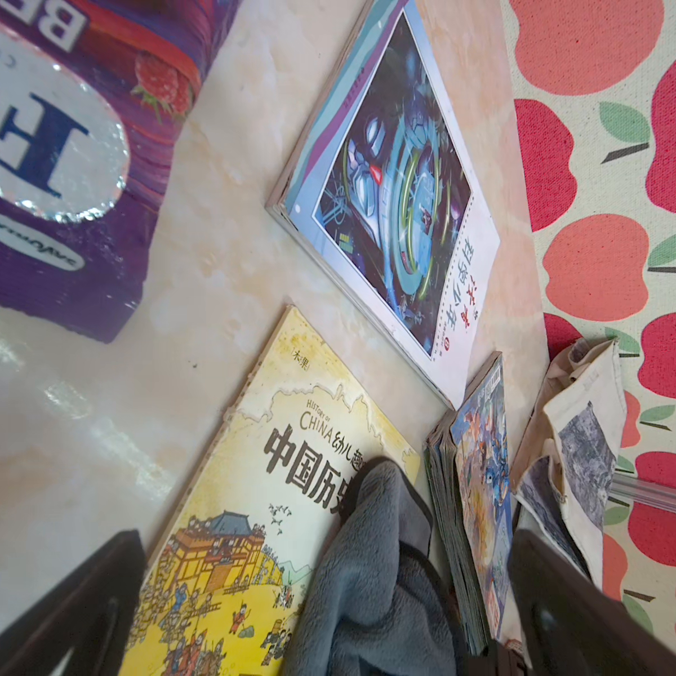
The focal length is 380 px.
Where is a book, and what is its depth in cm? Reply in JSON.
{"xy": [375, 198], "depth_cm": 23.8}
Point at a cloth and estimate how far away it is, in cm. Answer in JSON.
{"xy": [375, 623], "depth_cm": 20.9}
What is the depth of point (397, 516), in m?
0.231
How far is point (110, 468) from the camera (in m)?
0.134
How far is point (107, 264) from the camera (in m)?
0.114
